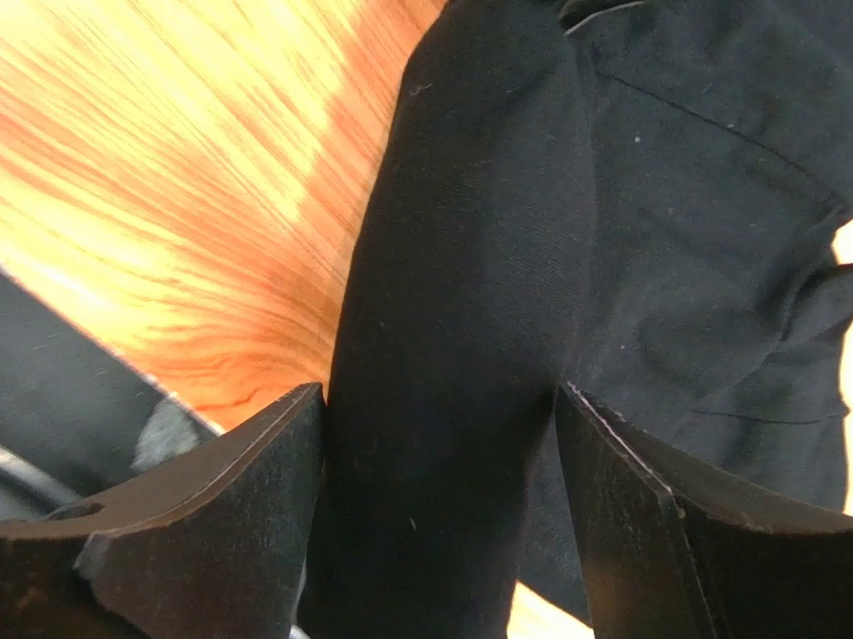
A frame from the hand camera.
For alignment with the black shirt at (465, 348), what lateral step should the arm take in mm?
5 mm right
